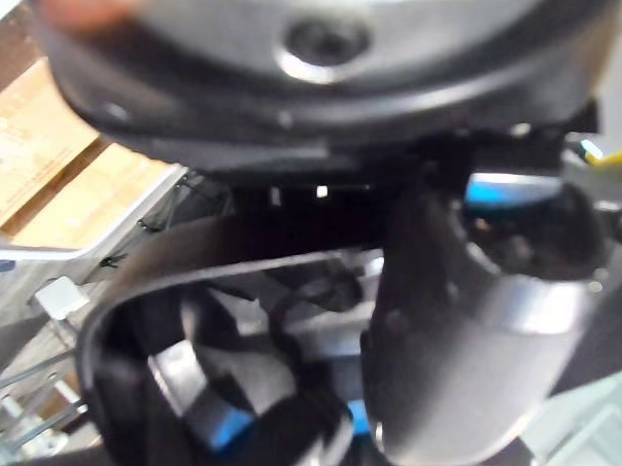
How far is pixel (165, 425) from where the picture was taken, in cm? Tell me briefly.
The distance from the camera to pixel (165, 425) is 8.9 cm.

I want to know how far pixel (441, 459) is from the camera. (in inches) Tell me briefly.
The z-distance from the camera to pixel (441, 459) is 2.6 in.

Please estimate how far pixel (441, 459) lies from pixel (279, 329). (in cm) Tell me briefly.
Between pixel (441, 459) and pixel (279, 329), the distance is 6.4 cm.

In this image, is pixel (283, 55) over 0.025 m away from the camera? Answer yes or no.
yes

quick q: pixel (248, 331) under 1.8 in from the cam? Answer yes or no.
no

